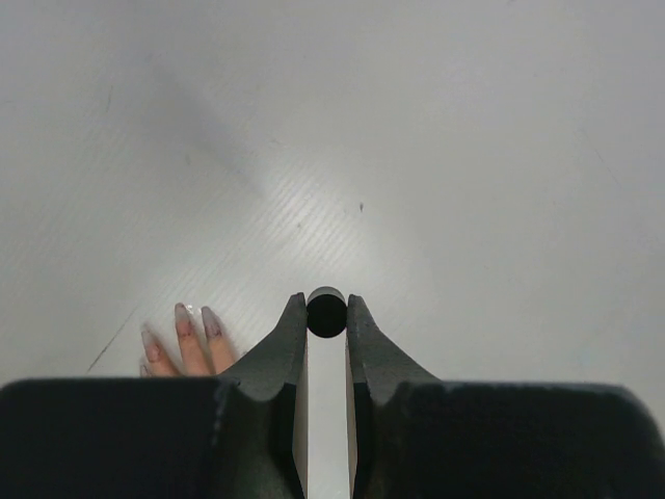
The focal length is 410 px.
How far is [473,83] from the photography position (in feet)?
1.01

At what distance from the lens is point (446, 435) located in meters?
0.03

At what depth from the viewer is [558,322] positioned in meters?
0.42

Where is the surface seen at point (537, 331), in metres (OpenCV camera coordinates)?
(0.206, 0.076, 0.411)

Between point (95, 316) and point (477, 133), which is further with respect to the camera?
point (477, 133)

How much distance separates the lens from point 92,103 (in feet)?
0.81

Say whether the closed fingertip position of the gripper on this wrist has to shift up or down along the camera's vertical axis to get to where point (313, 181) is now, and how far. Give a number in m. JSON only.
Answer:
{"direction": "up", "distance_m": 0.072}

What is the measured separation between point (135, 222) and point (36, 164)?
0.214ft

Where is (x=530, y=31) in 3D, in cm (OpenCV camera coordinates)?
(14.9, -17.0, 30.7)

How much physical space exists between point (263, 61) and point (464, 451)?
28.1cm

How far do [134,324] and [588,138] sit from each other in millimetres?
403

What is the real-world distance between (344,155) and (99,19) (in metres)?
0.17

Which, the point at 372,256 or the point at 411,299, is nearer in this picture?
the point at 372,256

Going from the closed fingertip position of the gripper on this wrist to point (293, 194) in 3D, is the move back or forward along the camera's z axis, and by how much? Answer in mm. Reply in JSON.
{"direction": "forward", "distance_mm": 150}

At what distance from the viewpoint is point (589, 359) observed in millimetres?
451

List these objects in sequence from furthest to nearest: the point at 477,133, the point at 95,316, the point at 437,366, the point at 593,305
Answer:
the point at 593,305 > the point at 437,366 > the point at 477,133 > the point at 95,316

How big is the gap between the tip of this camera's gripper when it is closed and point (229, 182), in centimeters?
16.8

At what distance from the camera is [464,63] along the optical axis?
301 mm

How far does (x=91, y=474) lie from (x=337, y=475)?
0.42 metres

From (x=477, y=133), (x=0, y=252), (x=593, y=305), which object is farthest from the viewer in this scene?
(x=593, y=305)

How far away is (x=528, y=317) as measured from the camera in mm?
401

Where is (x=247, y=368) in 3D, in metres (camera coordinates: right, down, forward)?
(-0.018, 0.023, 0.082)

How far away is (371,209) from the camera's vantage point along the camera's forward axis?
12.57 inches

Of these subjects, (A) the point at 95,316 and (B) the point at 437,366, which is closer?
(A) the point at 95,316

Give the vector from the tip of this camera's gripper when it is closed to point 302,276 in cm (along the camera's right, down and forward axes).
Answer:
(-2.4, -0.1, 17.3)

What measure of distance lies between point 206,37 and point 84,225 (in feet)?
0.48

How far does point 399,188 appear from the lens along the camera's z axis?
12.59 inches
